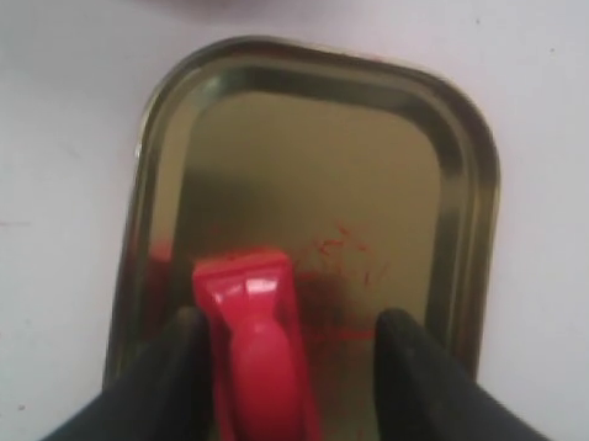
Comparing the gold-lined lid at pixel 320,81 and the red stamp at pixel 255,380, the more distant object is the gold-lined lid.
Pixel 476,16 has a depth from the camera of 15.3 cm.
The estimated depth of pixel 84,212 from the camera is 13.8 cm.
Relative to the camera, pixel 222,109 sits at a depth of 14.0 cm.
